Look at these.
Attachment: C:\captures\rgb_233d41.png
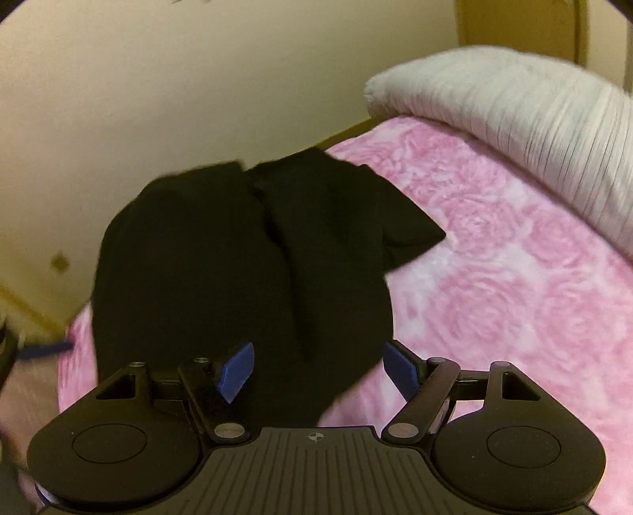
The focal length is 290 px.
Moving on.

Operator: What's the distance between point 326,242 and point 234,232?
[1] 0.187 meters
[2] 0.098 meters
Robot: [2] 0.098 meters
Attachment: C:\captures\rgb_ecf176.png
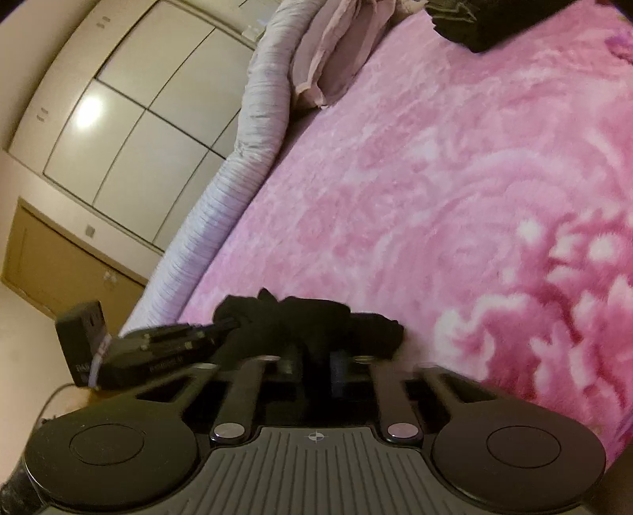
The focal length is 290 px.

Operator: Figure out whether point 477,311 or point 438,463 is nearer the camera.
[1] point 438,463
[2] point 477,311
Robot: [1] point 438,463
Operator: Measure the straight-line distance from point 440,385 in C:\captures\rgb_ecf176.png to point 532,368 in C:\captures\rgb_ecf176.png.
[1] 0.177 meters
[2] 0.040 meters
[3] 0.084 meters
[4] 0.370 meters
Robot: [3] 0.084 meters
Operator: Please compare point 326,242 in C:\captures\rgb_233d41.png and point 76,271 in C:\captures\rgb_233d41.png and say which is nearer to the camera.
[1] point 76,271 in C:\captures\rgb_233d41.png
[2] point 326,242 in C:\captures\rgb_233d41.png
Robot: [2] point 326,242 in C:\captures\rgb_233d41.png
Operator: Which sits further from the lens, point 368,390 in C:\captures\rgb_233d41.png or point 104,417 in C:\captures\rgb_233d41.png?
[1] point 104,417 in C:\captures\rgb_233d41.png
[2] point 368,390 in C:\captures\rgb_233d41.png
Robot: [2] point 368,390 in C:\captures\rgb_233d41.png
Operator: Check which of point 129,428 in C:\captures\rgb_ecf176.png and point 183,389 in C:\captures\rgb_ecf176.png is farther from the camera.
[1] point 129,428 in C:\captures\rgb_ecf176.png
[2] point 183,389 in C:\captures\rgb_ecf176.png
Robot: [2] point 183,389 in C:\captures\rgb_ecf176.png
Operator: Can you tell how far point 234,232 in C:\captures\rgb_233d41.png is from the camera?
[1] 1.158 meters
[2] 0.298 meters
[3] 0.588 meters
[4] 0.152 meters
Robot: [2] 0.298 meters
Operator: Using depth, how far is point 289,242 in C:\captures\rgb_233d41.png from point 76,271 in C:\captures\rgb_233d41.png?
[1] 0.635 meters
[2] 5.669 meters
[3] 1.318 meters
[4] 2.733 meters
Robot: [3] 1.318 meters
